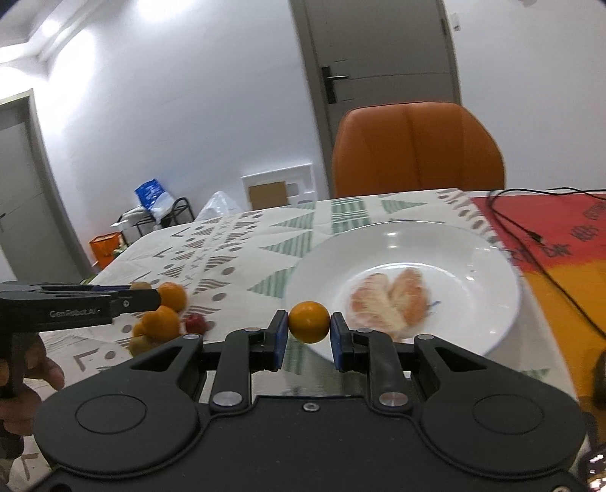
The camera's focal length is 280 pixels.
| small orange fruit pixel | column 308, row 322 |
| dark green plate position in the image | Dark green plate not found |
| oranges (x, y) | column 163, row 322 |
| the spot at pixel column 217, row 181 range from camera | 71.1 in |
| white plate pixel | column 485, row 260 |
